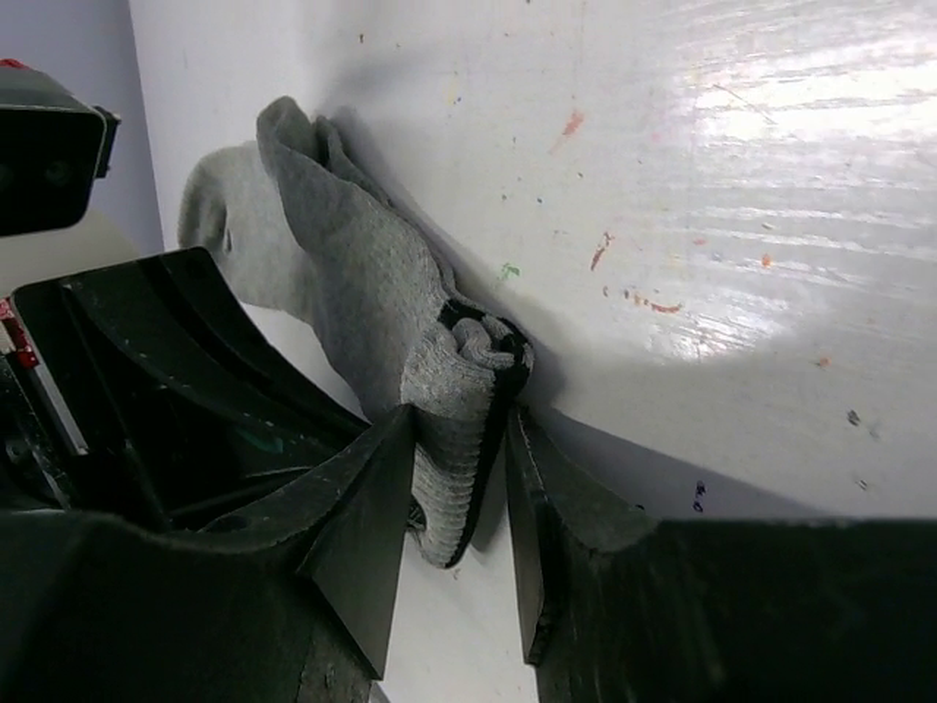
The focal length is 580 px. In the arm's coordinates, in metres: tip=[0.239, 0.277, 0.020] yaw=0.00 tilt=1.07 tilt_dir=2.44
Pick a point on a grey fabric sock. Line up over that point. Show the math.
Grey fabric sock: at (303, 235)
Where the gripper would land: (459, 419)
Offset right in the picture ≈ -0.085 m
Offset up in the picture ≈ 0.042 m
Picture right, in the arm's axes = (cos(yaw), sin(yaw)) = (cos(0.00), sin(0.00)) = (1.000, 0.000)
Picture up, in the arm's axes = (-sin(yaw), cos(yaw)) = (0.000, 1.000)
Move = offset right · picture right + offset up · picture up = -0.085 · (1.000, 0.000) + 0.042 · (0.000, 1.000) = (-0.085, 0.042) m
Target = tip + move = (0.239, 0.277) + (-0.085, 0.042) = (0.154, 0.319) m
Length of the move = √((-0.085)² + 0.042²) = 0.095 m
Lined up before moving (within 0.02 m)? 0.095 ≥ 0.02, so no
